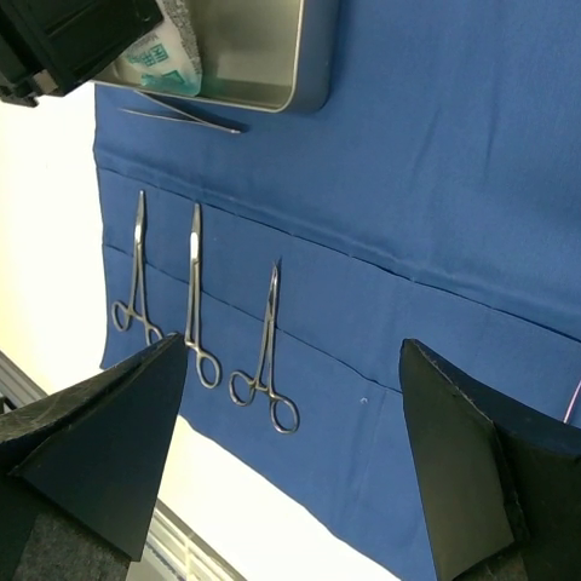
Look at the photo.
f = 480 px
(1) How far must the arm move sideways so the gripper is aligned with the tray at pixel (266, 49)?
Solution: 1.9 cm to the left
(2) What is the projected distance from the fingertips to the tray along the approach direction?
Solution: approximately 19.0 cm
